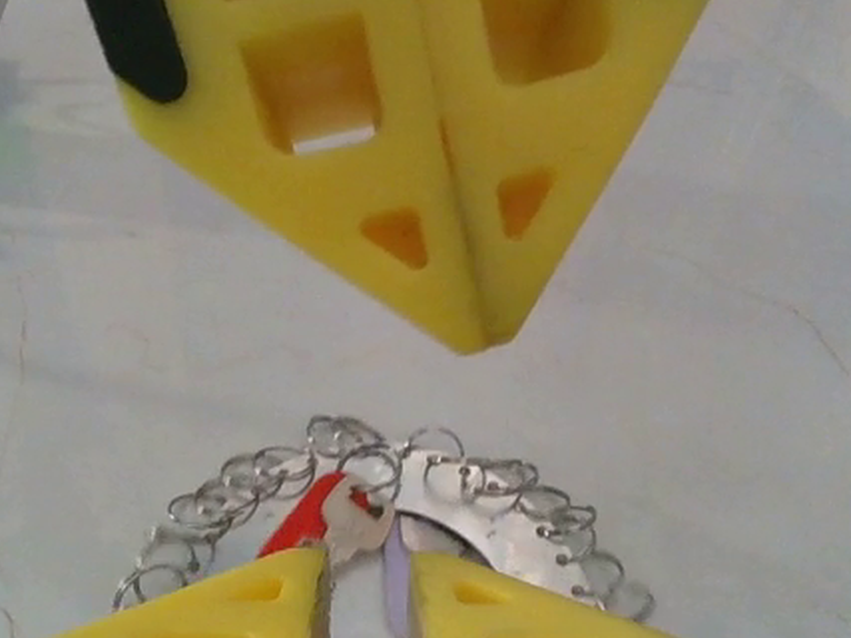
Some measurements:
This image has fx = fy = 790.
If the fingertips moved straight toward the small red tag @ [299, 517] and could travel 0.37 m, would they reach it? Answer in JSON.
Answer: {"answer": true}
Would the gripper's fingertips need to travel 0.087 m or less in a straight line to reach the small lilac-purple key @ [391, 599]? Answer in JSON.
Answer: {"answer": false}
